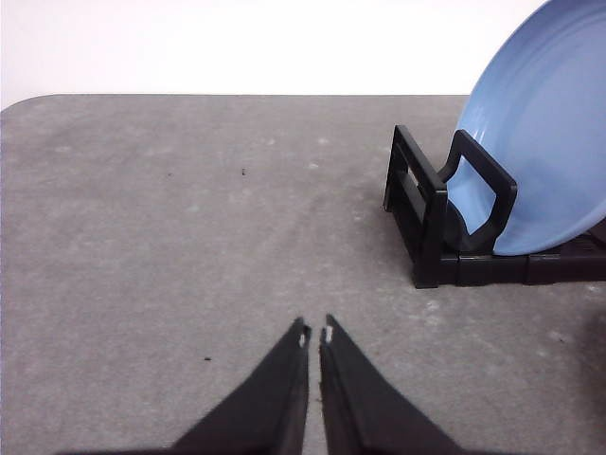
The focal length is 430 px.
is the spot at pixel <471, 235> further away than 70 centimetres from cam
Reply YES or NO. NO.
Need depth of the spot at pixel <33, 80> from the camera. That's 67.2 centimetres.
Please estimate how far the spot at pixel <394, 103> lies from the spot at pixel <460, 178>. That's roughly 33.0 centimetres.
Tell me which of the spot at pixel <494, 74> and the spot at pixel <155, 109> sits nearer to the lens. The spot at pixel <494, 74> is closer to the camera.
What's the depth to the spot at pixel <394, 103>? It's roughly 67.7 centimetres from the lens.
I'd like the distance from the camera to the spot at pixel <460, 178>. Roughly 38.3 centimetres.
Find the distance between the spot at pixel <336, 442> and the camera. About 9.0 centimetres.
